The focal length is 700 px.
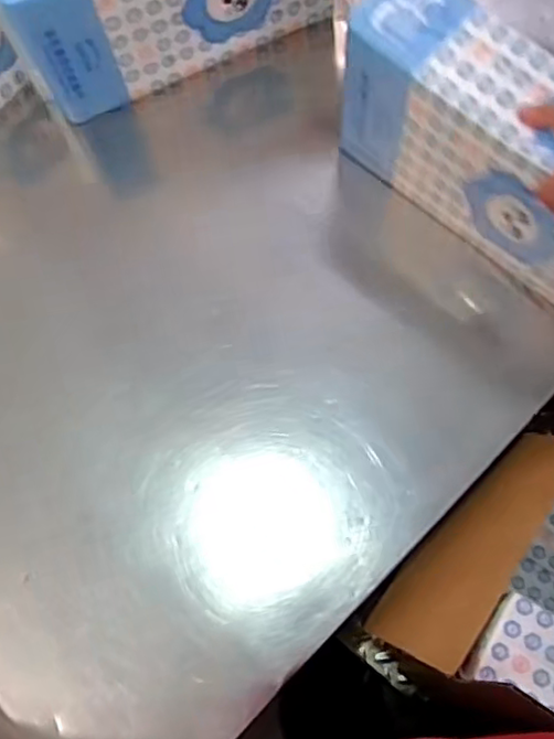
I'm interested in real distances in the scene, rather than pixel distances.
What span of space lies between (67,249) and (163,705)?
0.592m

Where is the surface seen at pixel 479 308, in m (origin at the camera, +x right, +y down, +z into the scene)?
(0.232, -0.068, 0.801)

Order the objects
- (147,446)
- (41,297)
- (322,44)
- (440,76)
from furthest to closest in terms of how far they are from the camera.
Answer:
1. (41,297)
2. (322,44)
3. (147,446)
4. (440,76)

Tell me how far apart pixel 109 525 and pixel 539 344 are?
19.20 inches

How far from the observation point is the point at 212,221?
963 millimetres

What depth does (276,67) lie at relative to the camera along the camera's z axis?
0.840 meters

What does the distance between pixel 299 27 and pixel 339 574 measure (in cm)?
58.5

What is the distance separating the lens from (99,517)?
67.2cm

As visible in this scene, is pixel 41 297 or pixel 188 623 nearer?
pixel 188 623

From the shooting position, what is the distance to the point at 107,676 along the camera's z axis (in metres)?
0.618

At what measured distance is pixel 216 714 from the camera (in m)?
0.597

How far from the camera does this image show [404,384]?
69.4 cm

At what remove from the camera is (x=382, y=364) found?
0.705 meters

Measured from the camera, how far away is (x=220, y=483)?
2.214ft

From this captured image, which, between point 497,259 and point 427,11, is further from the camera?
point 497,259

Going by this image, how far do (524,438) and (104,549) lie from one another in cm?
42.9

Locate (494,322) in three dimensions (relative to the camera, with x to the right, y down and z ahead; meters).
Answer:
(0.249, -0.051, 0.794)

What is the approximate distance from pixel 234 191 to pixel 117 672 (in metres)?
0.606

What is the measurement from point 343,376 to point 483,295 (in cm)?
19.8

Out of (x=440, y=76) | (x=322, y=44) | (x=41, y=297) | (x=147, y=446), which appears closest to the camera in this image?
(x=440, y=76)

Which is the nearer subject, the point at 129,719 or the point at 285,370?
the point at 129,719

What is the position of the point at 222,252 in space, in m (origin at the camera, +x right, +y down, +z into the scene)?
(-0.072, -0.154, 0.973)

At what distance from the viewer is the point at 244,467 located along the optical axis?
2.233 ft
